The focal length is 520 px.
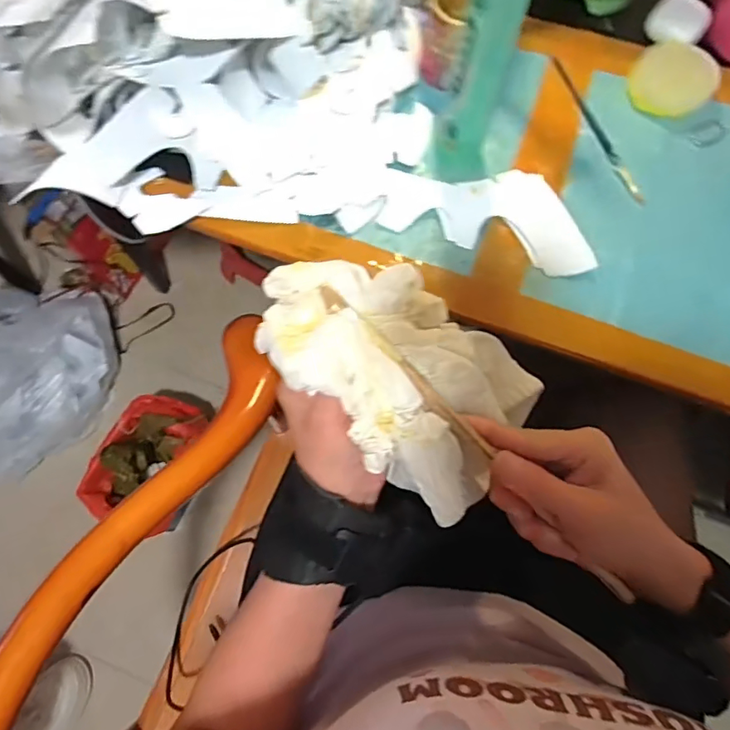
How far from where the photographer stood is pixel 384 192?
0.445 m

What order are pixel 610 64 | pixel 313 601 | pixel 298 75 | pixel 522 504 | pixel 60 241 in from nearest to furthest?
pixel 522 504, pixel 313 601, pixel 298 75, pixel 610 64, pixel 60 241

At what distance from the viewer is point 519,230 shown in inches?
17.44

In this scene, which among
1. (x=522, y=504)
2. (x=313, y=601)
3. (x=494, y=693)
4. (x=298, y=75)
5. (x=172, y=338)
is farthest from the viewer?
(x=172, y=338)

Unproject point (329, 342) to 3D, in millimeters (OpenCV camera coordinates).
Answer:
(-21, -13, 302)

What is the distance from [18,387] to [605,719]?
111.0cm

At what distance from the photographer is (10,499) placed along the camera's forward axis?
1017 millimetres

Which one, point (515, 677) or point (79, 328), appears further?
point (79, 328)

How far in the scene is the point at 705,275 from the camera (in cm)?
44.5

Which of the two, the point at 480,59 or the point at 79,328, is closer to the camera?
the point at 480,59

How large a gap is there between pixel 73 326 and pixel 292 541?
3.180 feet

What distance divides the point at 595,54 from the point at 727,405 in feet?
1.101

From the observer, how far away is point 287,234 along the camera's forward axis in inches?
17.54

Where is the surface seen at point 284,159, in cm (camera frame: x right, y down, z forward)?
(-6.9, -17.5, 44.3)

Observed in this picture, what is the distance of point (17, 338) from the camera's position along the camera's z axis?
1.031 m

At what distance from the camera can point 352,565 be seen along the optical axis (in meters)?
0.339

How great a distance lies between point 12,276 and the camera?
3.806 feet

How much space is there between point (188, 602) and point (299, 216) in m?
0.473

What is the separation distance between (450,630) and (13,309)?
3.683ft

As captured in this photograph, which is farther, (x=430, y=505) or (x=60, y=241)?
(x=60, y=241)

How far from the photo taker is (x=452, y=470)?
0.316 meters

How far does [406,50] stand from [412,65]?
1.5 cm

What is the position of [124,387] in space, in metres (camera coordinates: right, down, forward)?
(-0.551, 0.053, 1.140)
